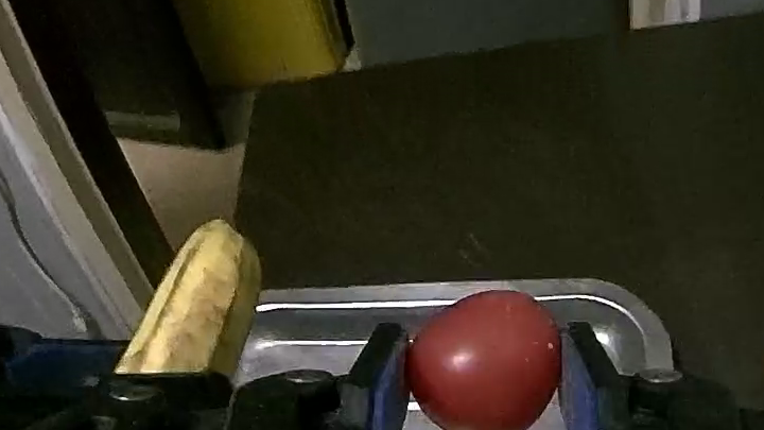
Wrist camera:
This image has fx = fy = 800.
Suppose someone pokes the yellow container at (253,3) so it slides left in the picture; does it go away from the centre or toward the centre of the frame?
away from the centre
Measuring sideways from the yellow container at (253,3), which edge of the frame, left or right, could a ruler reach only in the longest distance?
right
